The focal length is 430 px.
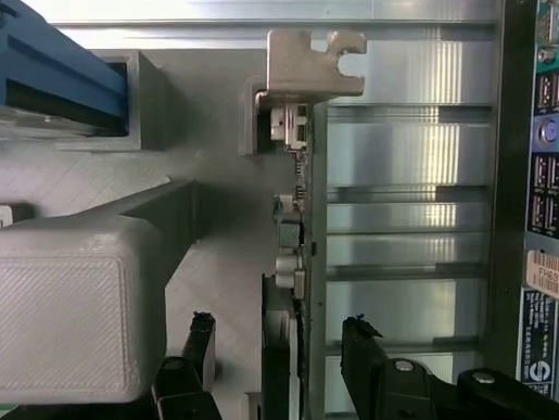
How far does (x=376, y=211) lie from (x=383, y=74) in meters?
0.067

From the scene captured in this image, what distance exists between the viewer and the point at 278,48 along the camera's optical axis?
8.2 centimetres

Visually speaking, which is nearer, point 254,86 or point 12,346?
point 12,346

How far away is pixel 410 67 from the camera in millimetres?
208

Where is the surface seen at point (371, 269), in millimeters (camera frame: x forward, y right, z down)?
(220, 47, 30)

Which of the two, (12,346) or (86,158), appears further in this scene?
(86,158)

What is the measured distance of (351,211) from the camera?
0.708 ft

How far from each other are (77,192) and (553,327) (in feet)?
0.779

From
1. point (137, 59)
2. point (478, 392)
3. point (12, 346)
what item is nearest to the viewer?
point (12, 346)

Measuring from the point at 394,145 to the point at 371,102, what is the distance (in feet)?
0.079

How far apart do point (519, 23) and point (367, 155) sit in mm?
88

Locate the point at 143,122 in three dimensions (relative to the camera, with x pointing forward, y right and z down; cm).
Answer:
(16.5, -5.3, -3.5)

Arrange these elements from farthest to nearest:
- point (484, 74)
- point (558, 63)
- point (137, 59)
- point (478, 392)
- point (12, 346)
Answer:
point (484, 74), point (558, 63), point (137, 59), point (478, 392), point (12, 346)

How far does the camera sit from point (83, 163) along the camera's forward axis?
0.197 meters

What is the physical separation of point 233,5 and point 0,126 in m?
0.123

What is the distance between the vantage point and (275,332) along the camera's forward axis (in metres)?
0.139

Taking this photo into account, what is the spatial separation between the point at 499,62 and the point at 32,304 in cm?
20.7

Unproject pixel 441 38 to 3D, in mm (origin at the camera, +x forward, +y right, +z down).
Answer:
(207, 78, -83)

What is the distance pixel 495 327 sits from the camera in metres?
0.213

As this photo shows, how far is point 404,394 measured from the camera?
0.301ft

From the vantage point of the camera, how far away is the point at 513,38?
19.2 centimetres

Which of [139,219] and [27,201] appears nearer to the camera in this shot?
[139,219]

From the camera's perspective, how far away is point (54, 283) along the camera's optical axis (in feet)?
0.209
